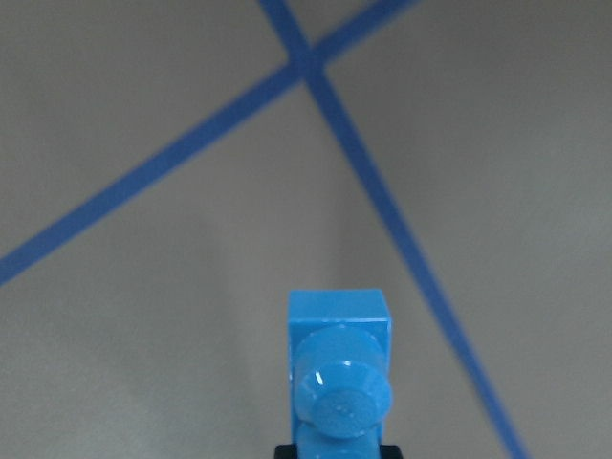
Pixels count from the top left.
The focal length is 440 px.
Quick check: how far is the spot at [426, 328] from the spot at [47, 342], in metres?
around 0.192 metres
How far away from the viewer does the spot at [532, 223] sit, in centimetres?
around 22.4 centimetres
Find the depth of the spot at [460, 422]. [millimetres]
around 251 millimetres
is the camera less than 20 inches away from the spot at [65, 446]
yes
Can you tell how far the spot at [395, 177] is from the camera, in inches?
around 8.3 inches
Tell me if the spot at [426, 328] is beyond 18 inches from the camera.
no
